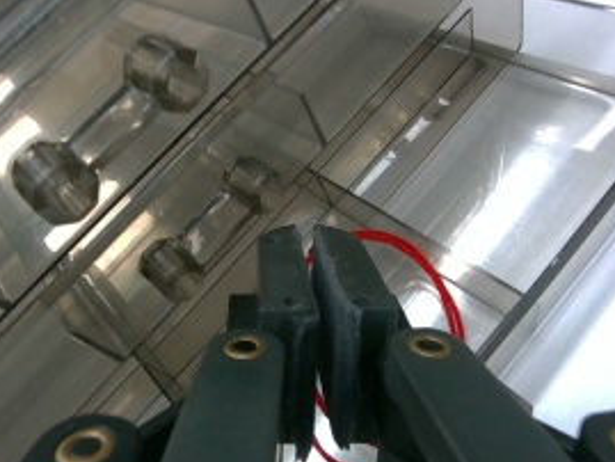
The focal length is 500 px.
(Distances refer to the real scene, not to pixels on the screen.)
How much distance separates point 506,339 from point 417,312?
0.036 metres

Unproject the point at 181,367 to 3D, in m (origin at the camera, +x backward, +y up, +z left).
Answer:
(-0.138, -0.039, 0.036)

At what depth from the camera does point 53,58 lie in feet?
0.231

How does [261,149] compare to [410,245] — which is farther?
[410,245]

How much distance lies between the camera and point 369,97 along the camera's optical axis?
13.1 cm

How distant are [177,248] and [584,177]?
112mm

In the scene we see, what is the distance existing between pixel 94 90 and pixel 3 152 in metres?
0.017

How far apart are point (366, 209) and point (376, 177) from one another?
0.039 feet

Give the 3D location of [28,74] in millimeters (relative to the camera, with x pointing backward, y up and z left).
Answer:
(-69, 23, 41)

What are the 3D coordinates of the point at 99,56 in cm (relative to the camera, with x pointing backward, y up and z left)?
(-7.5, 2.8, 3.3)

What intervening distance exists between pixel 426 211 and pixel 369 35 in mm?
56

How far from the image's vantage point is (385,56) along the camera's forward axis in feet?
0.419

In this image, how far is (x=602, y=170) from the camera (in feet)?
0.467

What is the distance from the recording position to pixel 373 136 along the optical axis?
15.5 centimetres

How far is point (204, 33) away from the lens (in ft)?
0.287

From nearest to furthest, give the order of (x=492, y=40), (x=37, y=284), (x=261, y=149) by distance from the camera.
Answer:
1. (x=37, y=284)
2. (x=261, y=149)
3. (x=492, y=40)

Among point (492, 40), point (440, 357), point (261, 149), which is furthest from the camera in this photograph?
point (492, 40)

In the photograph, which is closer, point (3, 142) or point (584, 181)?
point (3, 142)

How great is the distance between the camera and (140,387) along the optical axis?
0.126 m

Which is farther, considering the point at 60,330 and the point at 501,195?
the point at 501,195

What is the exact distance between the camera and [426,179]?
157 mm

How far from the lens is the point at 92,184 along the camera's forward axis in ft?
0.246

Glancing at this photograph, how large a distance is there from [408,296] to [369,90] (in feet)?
0.184
